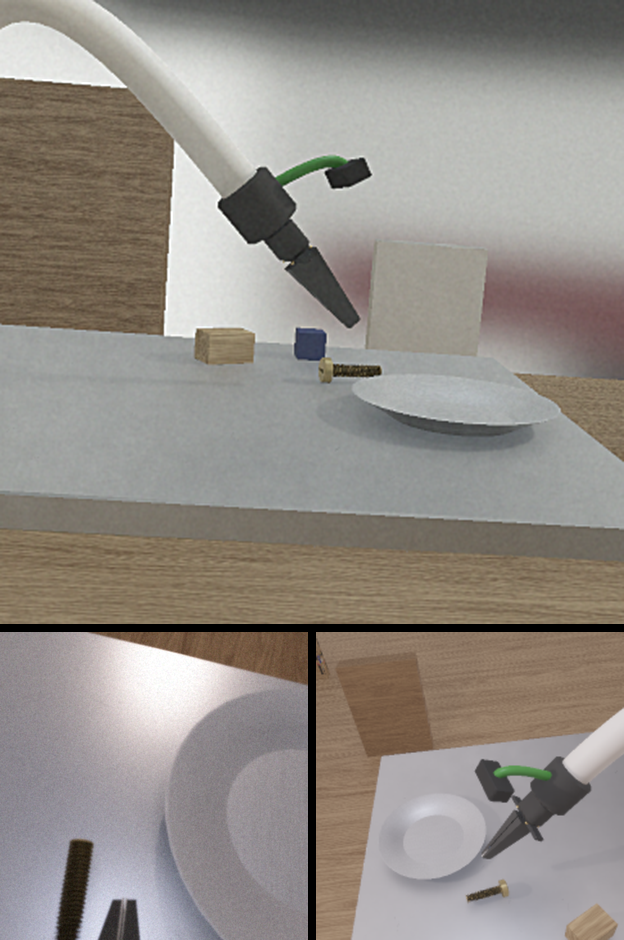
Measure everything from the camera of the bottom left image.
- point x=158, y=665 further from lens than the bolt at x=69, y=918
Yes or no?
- yes
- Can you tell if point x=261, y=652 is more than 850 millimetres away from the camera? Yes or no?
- yes
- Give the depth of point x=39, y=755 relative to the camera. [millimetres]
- 266 millimetres
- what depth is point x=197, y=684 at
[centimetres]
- 31.1 centimetres
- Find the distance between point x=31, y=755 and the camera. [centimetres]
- 26.5 centimetres
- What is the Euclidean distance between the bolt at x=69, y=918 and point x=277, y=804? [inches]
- 6.4 inches
